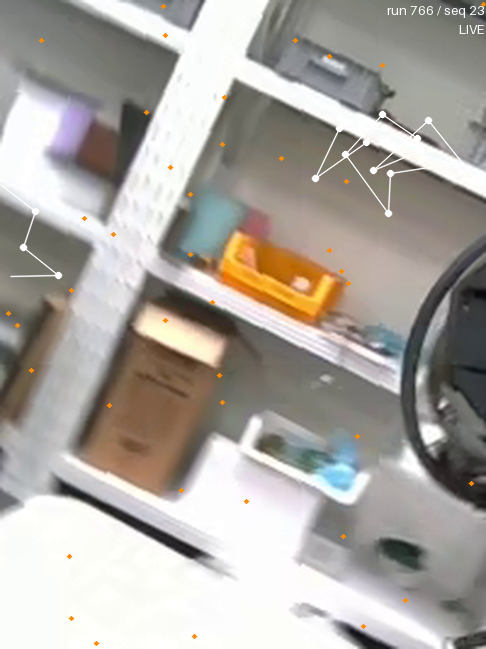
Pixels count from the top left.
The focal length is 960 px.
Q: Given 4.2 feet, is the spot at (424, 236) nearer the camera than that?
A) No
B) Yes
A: A
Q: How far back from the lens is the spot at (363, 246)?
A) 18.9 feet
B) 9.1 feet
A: B
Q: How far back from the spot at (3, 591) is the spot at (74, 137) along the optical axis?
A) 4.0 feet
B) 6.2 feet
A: B
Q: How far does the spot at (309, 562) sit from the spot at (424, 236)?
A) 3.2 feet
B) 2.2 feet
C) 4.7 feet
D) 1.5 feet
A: A
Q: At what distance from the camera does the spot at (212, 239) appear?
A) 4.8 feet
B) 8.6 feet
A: B
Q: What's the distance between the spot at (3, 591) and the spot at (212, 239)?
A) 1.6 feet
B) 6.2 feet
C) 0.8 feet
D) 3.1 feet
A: B
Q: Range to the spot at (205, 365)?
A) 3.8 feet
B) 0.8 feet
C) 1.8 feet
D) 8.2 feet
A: D
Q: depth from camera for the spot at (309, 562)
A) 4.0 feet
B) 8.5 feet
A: B
